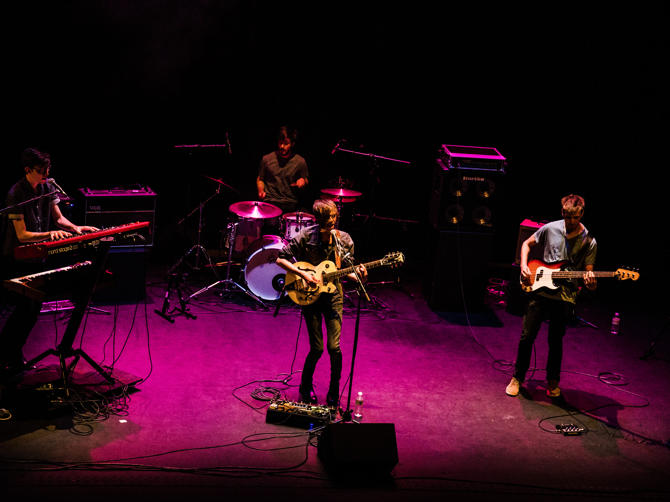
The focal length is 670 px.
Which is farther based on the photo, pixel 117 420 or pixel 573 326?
pixel 573 326

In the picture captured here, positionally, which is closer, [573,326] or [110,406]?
[110,406]

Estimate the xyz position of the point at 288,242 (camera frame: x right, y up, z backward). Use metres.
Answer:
(-0.53, 0.10, -7.69)

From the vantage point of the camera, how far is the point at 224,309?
25.2ft

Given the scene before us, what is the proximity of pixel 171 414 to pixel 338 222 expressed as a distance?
16.0 feet

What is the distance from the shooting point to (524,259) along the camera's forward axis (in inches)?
237

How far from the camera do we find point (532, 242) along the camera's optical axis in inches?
241

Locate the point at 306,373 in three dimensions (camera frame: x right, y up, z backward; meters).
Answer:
(-0.23, -0.98, -5.35)

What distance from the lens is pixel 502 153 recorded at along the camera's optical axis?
9.72m

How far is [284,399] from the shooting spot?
18.1 ft

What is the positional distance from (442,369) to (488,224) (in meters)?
2.30

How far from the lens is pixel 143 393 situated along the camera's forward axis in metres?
5.45

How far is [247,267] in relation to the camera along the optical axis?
7.89m

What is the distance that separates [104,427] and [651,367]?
209 inches

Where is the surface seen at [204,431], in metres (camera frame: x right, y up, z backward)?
(-0.97, -1.34, -4.92)

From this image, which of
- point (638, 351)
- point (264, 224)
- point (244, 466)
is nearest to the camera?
point (244, 466)

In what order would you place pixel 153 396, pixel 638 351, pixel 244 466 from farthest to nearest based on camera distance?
pixel 638 351 > pixel 153 396 > pixel 244 466

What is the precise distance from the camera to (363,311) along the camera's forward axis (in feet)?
26.0

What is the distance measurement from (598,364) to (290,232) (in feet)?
12.0

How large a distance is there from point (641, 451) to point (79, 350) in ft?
14.5

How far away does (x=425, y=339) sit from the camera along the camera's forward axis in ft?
23.5

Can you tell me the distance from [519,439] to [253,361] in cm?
247

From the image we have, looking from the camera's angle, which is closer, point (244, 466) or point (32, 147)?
point (244, 466)
